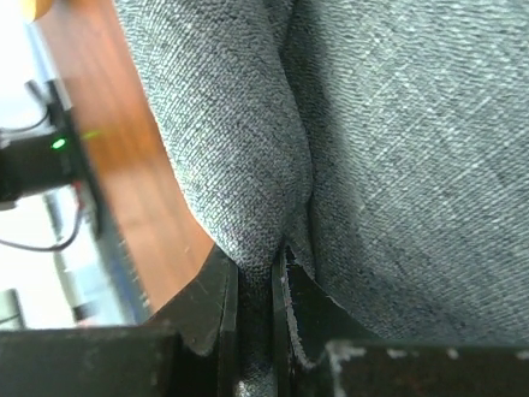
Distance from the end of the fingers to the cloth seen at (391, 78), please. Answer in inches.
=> Looks like 2.6 inches.
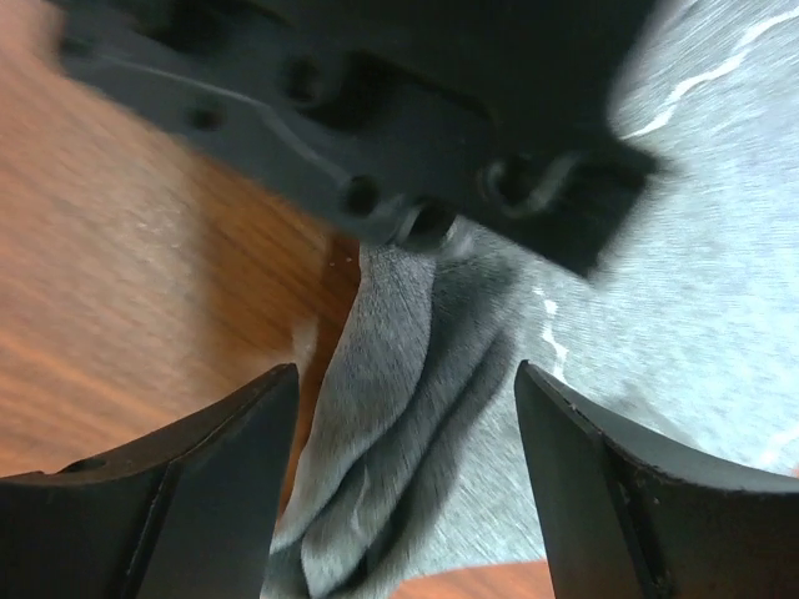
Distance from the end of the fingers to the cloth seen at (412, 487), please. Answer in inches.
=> Looks like 2.6 inches.
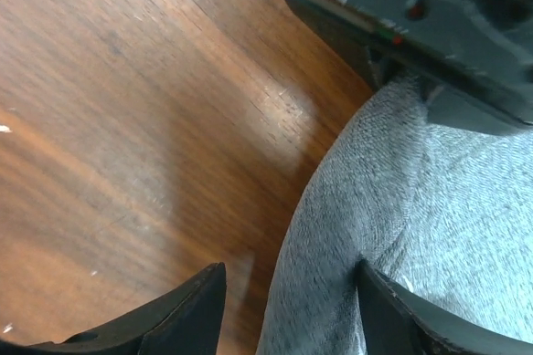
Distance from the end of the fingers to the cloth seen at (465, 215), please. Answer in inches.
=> Looks like 3.7 inches.
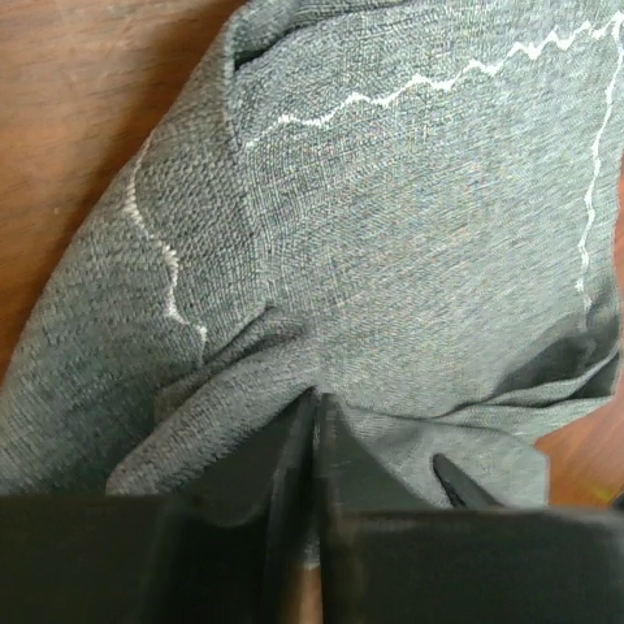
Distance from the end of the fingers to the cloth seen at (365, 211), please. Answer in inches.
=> Looks like 2.2 inches.
